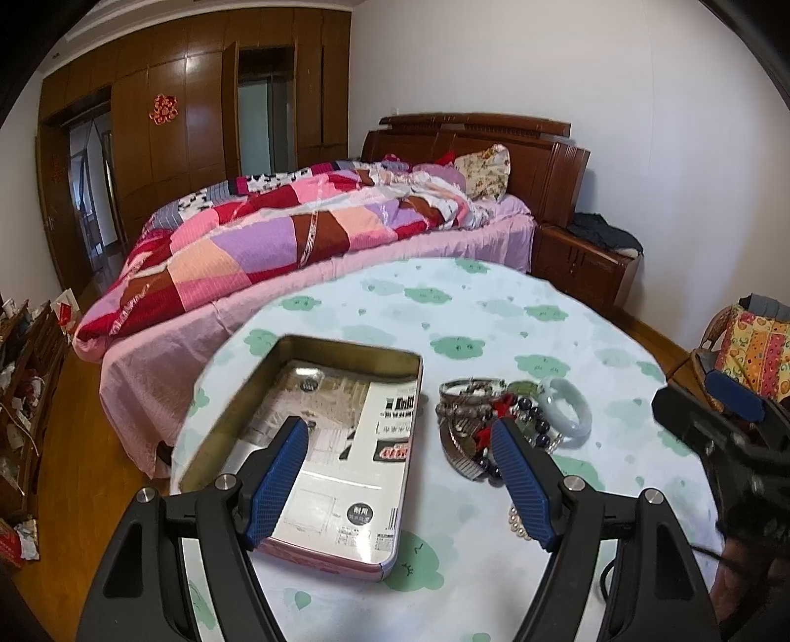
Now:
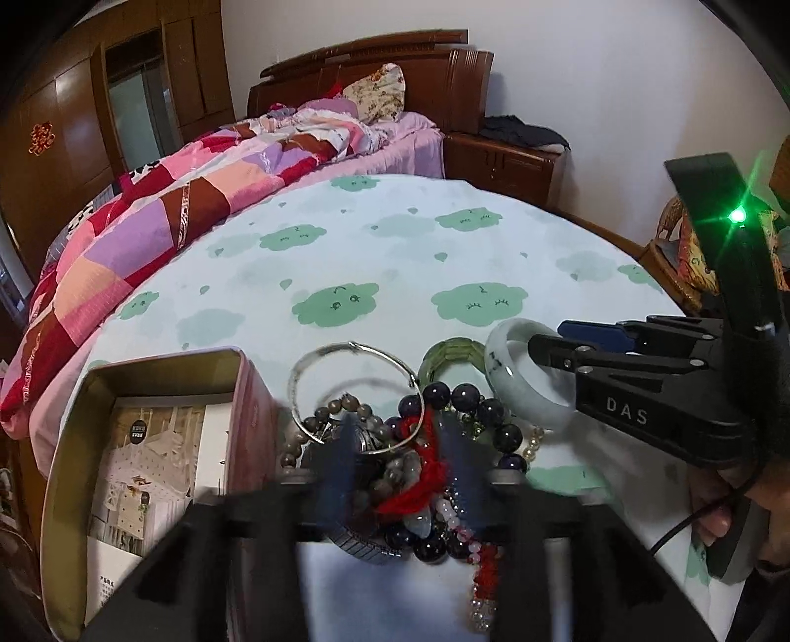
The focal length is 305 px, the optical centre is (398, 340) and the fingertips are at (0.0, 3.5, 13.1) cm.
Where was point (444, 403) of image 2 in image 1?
[514, 403]
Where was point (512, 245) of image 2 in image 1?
[570, 336]
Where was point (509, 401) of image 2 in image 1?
[547, 415]
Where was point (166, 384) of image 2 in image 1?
[340, 362]
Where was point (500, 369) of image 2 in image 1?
[547, 395]
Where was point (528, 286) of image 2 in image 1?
[572, 363]
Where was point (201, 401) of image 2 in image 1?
[366, 378]
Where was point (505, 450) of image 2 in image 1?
[540, 433]
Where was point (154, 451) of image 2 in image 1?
[325, 399]
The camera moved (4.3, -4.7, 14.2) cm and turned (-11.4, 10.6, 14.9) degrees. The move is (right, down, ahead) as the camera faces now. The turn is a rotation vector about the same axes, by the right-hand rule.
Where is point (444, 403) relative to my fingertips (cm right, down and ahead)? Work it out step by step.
In image 1: (514, 403)
Lens distortion: small
Without the rotation = (514, 403) rotated by (11.4, -10.6, -14.9) degrees = (456, 318)
Disparity in y = 318 - 403 = -85 px
Pixels from centre = 318 - 340 = -22 px
Depth = (focal length × move down - pixels from centre × move ahead) / disparity = (305 × (-4.7) - (-22) × 14.2) / (-85) = (-1433.5 - (-312.4)) / (-85) = -1121.1 / (-85) = 13.2 cm
Right of the camera = (x - centre x) × depth / focal length = (444 - 398) × 13.2 / 305 = 2.0 cm
Down from the camera = (y - centre y) × depth / focal length = (403 - 340) × 13.2 / 305 = 2.7 cm
Offset = (right, down, depth) - fingertips = (2.0, 2.7, 13.2) - (0.0, 3.5, 13.1) = (2.0, -0.8, 0.1) cm
Is that point where the fingertips would close? maybe
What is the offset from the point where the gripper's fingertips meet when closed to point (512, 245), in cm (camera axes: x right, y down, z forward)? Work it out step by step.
In image 1: (570, 336)
Lens distortion: too large to triangulate
Depth ≈ 26.0 cm
Right of the camera ≈ 10.7 cm
Down from the camera ≈ -8.8 cm
Offset = (right, down, depth) - fingertips = (10.7, -8.8, 26.0) - (0.0, 3.5, 13.1) = (10.7, -12.3, 12.9) cm
Is that point where the fingertips would close? no
